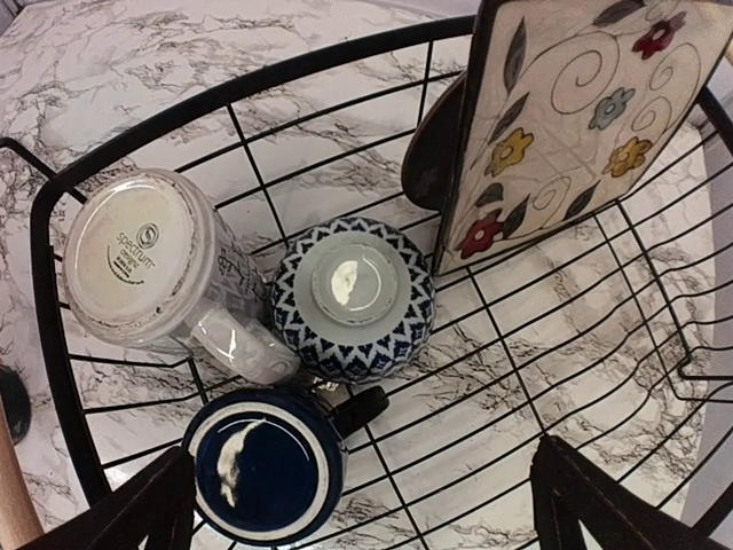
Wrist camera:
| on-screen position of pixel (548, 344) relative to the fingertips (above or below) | above |
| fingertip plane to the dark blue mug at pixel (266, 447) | 5.6 cm |
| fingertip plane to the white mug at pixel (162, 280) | 7.7 cm |
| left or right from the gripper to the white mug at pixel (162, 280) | left |
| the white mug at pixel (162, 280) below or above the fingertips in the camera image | above |
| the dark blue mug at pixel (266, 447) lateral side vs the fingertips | left |
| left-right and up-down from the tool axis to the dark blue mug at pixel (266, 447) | 4.3 cm to the left, 6.1 cm down |
